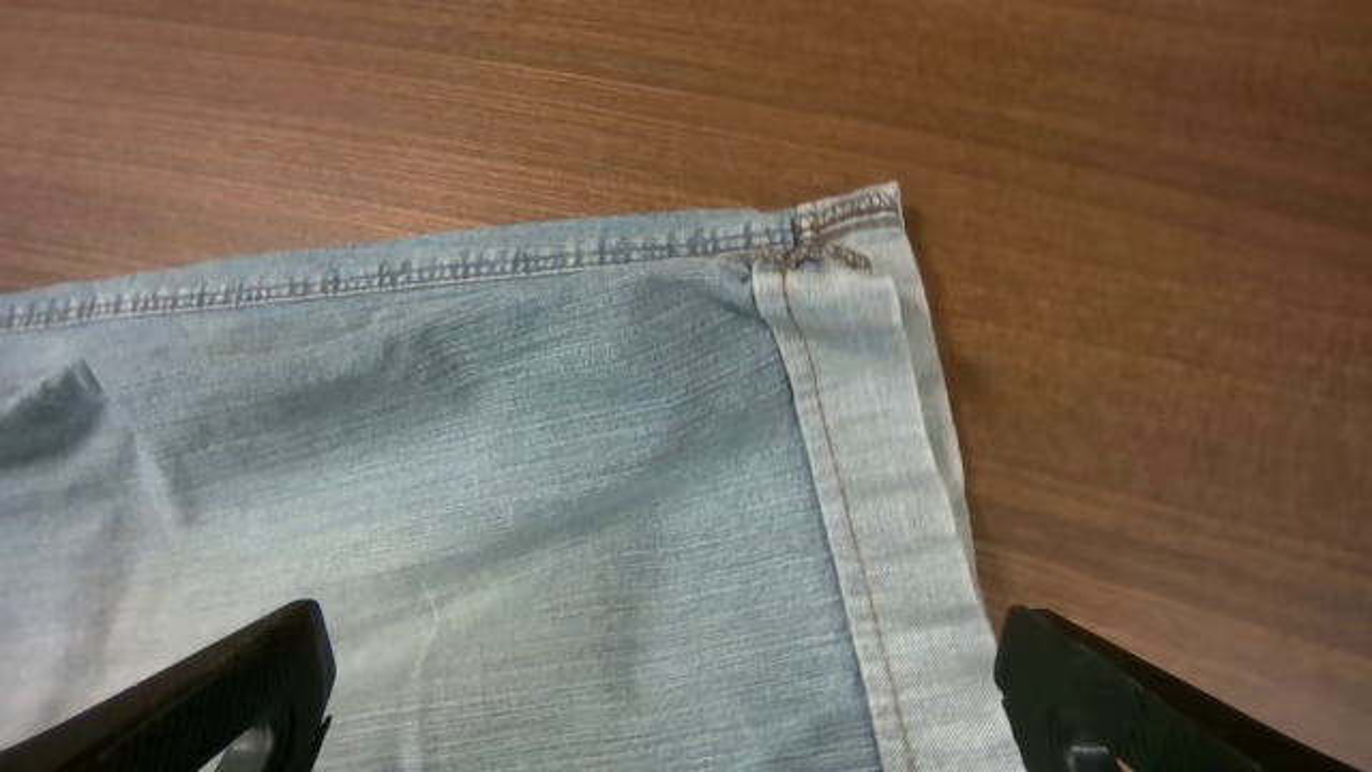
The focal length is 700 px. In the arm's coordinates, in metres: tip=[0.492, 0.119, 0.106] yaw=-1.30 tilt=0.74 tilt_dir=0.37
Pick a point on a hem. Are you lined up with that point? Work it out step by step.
Hem: at (869, 472)
Spot straight below the gripper: (718, 622)
Gap right in the picture ≈ 0.046 m
Gap up in the picture ≈ 0.042 m
Picture right, in the arm's axes = (cos(yaw), sin(yaw)) = (cos(-1.30), sin(-1.30)) = (0.267, -0.964)
Picture up, in the arm's axes = (-sin(yaw), cos(yaw)) = (0.964, 0.267)
Move = gap right * picture right + gap up * picture up = 0.046 * (0.267, -0.964) + 0.042 * (0.964, 0.267) = (0.053, -0.033) m
Goal = tip + move = (0.492, 0.119) + (0.053, -0.033) = (0.545, 0.086) m
Length of the move = sqrt(0.053^2 + (-0.033)^2) = 0.062 m
Lined up (within 0.02 m)? 0.062 >= 0.02, so no
